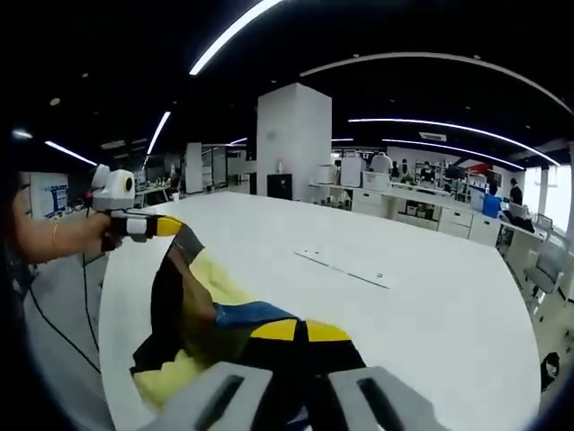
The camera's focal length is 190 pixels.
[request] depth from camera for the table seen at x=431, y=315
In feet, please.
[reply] About 0.8 feet from the camera.
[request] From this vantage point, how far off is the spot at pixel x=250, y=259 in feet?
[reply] 1.7 feet, roughly.
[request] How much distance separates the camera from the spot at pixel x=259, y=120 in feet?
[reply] It's 10.9 feet away.
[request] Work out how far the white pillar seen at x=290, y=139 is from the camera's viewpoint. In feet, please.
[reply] 9.5 feet, roughly.
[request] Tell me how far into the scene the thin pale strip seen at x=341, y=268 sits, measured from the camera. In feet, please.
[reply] The camera is 1.5 feet from the thin pale strip seen at x=341, y=268.
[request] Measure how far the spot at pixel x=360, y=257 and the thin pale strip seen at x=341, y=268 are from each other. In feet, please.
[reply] It's about 0.3 feet.
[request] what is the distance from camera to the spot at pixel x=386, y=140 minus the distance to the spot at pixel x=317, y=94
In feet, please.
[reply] About 6.4 feet.
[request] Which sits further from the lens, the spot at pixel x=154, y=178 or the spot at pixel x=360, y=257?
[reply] The spot at pixel x=154, y=178 is more distant.
